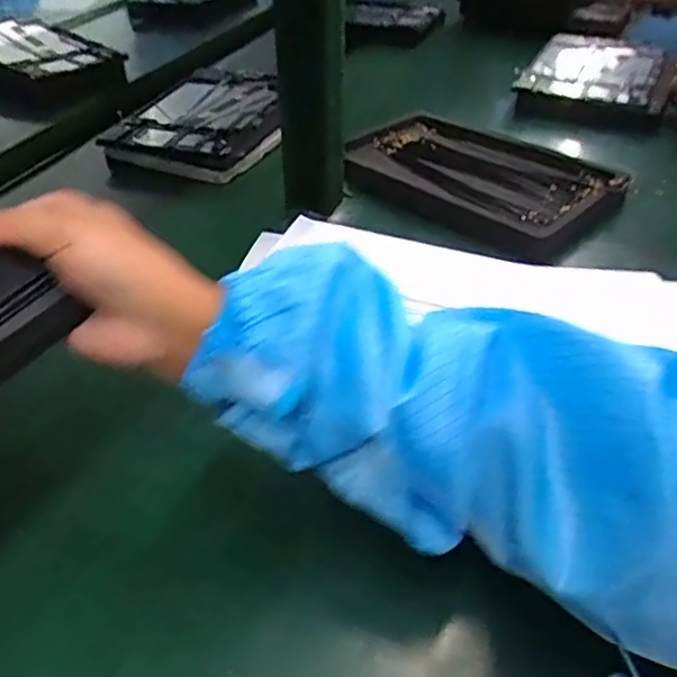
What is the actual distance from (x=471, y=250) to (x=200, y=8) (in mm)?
899

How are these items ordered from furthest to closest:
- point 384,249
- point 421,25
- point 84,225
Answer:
1. point 421,25
2. point 384,249
3. point 84,225

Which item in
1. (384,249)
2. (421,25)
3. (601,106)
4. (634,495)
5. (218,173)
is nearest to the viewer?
(634,495)

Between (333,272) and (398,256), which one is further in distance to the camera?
(398,256)

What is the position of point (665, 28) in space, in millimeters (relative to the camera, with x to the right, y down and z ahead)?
(537, -509, 1064)

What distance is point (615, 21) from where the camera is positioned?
3.732 ft

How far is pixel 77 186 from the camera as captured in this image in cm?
69.7

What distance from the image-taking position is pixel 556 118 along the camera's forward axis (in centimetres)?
74.4

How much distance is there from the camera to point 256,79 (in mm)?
785

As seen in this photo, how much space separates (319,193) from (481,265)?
0.526 ft

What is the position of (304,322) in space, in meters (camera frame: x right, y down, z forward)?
(-0.014, -0.007, 0.269)

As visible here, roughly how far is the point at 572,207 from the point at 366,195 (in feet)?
0.591

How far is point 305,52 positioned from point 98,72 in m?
0.510

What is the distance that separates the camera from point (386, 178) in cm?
58.0

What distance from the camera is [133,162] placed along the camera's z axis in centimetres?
67.0

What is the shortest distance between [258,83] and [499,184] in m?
0.354

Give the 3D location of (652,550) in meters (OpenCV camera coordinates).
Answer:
(0.114, 0.077, 0.234)

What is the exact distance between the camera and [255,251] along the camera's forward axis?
0.553m

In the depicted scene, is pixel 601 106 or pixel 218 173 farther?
pixel 601 106

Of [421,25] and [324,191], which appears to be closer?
[324,191]

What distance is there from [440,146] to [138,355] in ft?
1.520

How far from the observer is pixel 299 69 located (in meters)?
0.490

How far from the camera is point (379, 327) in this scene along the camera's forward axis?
277 mm
